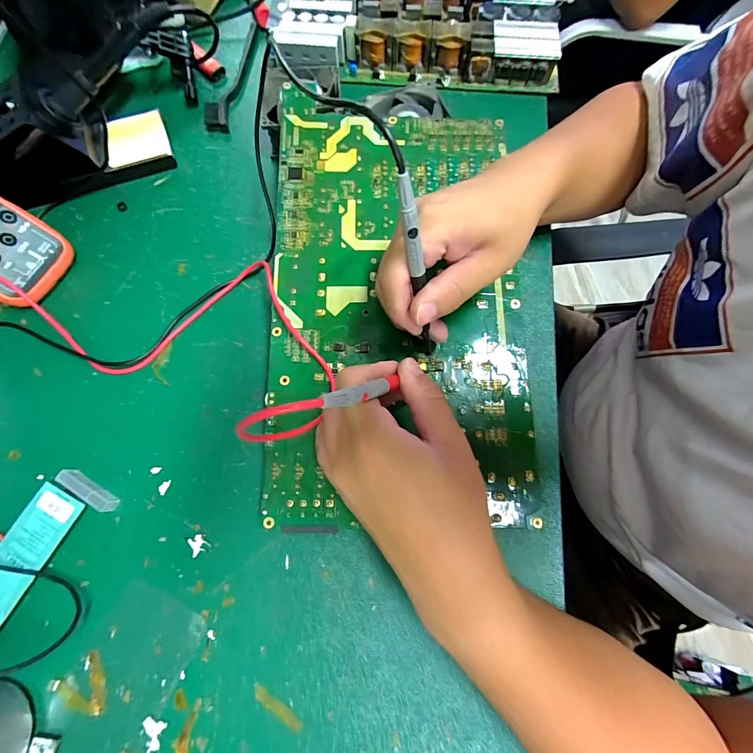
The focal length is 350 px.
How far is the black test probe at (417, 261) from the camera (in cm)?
21.7
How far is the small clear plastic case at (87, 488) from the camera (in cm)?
27.3
